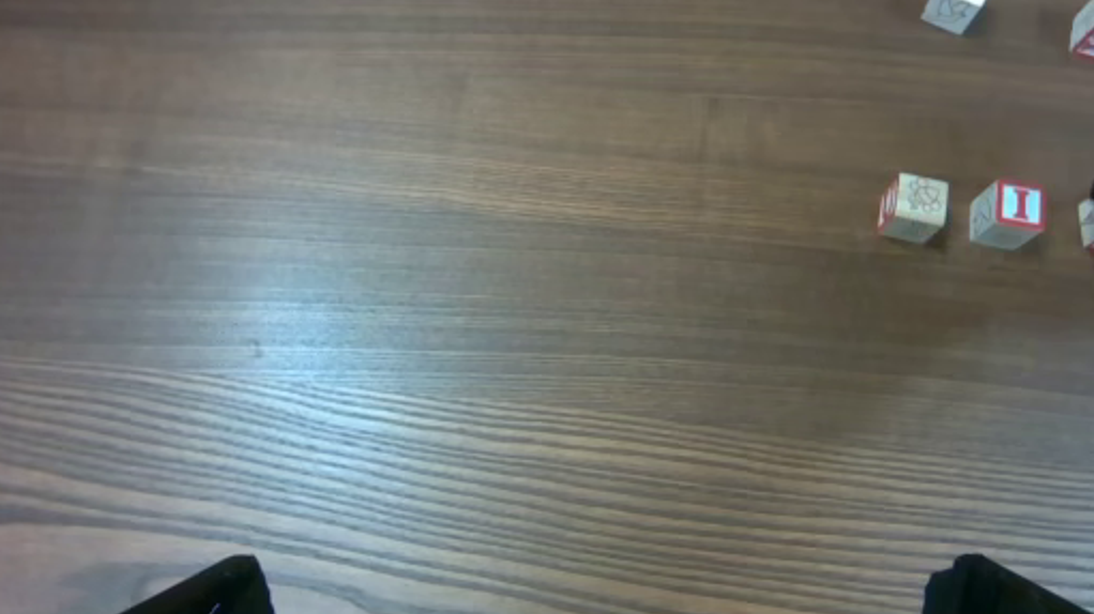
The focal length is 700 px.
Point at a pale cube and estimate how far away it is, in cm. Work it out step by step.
Location: (913, 217)
Opposite edges: (907, 241), (920, 178)
Apparent size = sqrt((920 - 907)^2 + (241 - 178)^2) = 64 px
True size ≈ 3.8 cm
Distance = focal length * true size / apparent size = 700 * 3.8 / 64 = 41.6 cm
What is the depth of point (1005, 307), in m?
0.429
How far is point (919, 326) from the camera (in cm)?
42.4
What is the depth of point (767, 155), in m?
0.453
